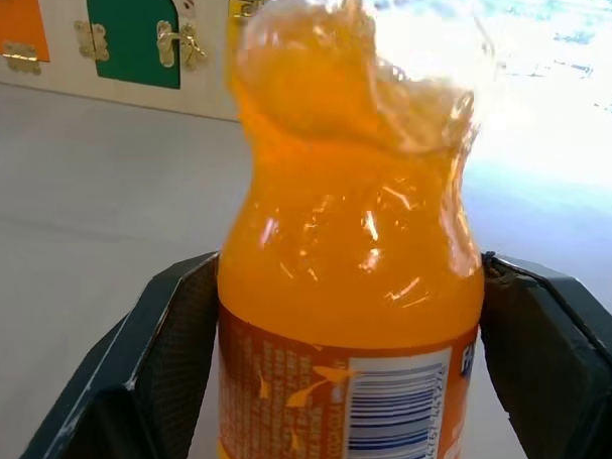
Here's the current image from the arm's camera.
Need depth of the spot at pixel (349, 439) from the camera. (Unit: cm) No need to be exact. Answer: 7
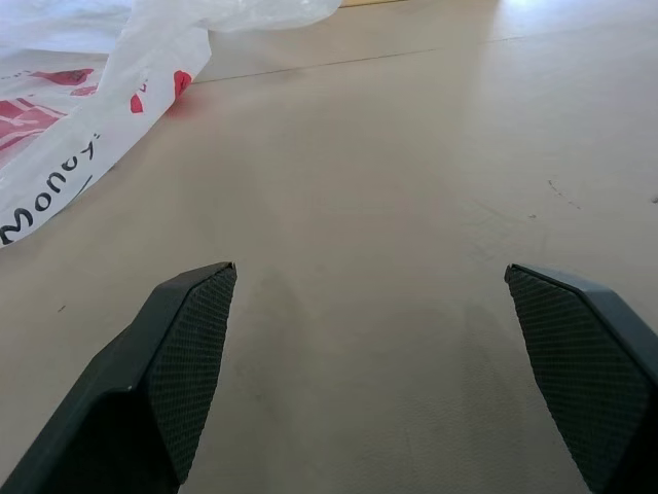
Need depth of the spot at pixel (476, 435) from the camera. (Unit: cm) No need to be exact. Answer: 9
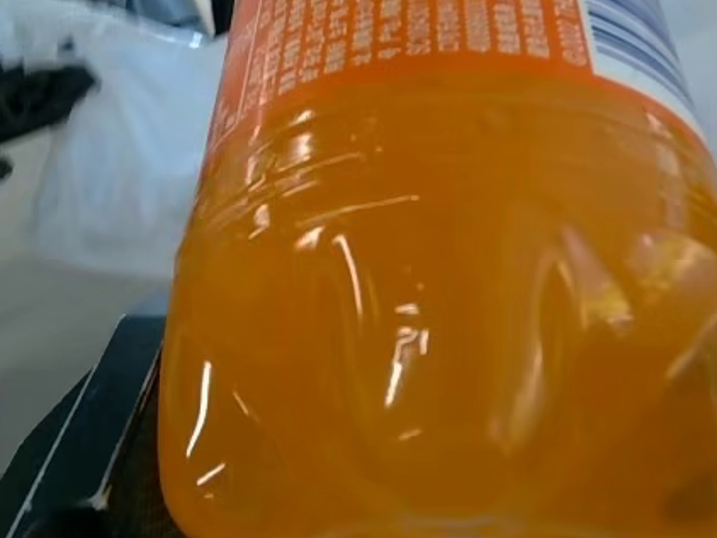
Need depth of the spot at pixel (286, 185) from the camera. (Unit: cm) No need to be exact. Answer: 6
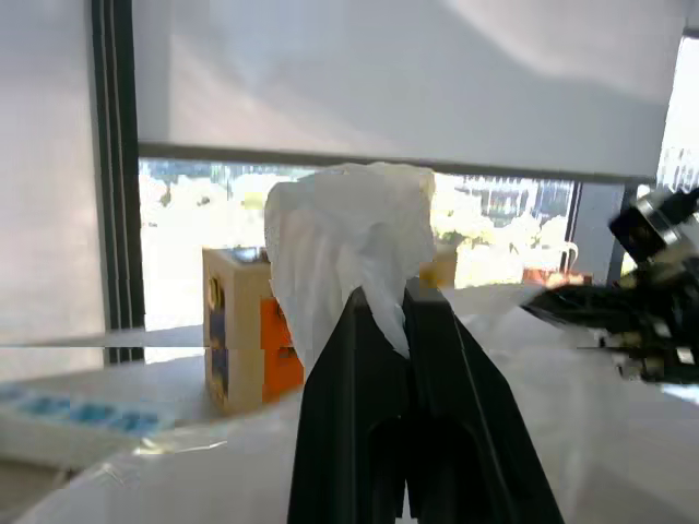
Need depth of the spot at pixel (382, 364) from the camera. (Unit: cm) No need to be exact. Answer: 7
